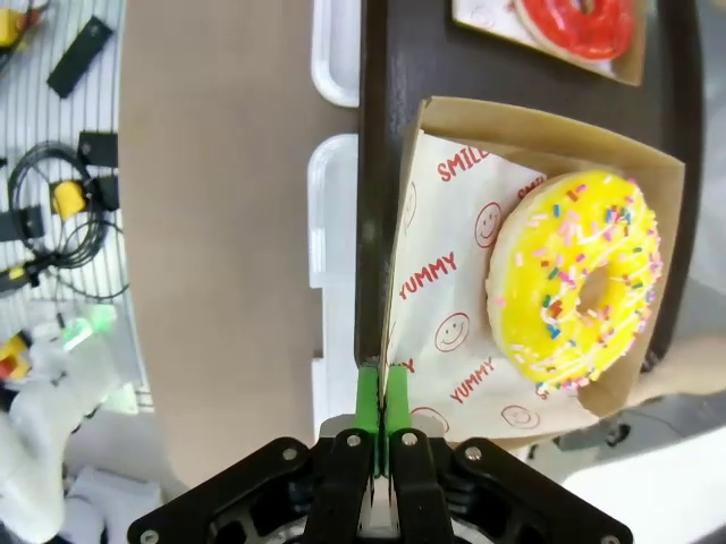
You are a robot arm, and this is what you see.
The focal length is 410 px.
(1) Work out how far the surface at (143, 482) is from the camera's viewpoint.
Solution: That's 169.4 cm.
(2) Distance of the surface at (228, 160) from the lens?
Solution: About 46.1 cm from the camera.
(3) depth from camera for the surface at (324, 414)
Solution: 55.3 cm from the camera.
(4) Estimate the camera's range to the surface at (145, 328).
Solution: Maybe 51.9 cm.
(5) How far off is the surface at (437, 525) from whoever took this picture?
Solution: I'd say 6.9 cm.
